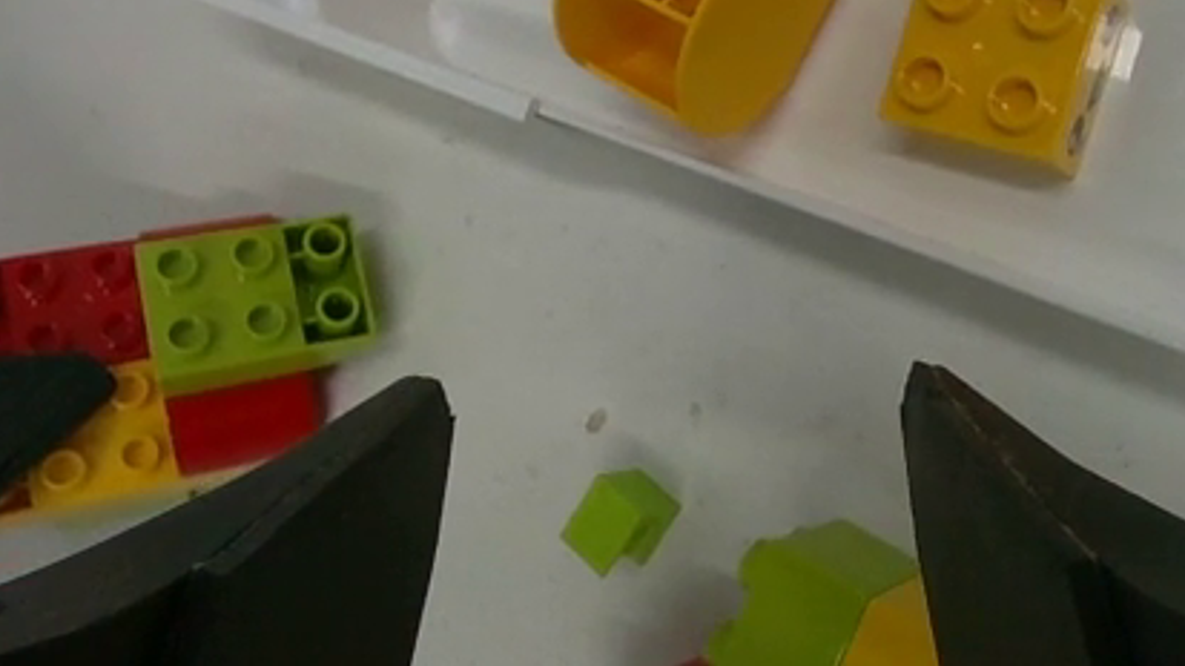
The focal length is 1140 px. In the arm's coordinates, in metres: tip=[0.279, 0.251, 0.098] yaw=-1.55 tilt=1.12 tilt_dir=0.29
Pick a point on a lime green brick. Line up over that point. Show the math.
Lime green brick: at (813, 578)
Spot straight below the gripper: (880, 412)
Gap right in the image ≈ -0.002 m
Gap up in the image ≈ -0.027 m
Image right, in the arm's axes = (cos(yaw), sin(yaw)) = (cos(-1.55), sin(-1.55)) = (0.021, -1.000)
Image up, in the arm's axes = (-sin(yaw), cos(yaw)) = (1.000, 0.021)
Move = gap right * image right + gap up * image up = -0.002 * (0.021, -1.000) + (-0.027) * (1.000, 0.021) = (-0.027, 0.001) m
Target = tip + move = (0.279, 0.251) + (-0.027, 0.001) = (0.252, 0.252) m
Distance to move = sqrt((-0.027)^2 + 0.001^2) = 0.027 m
Already lined up (within 0.02 m)? 0.027 >= 0.02, so no
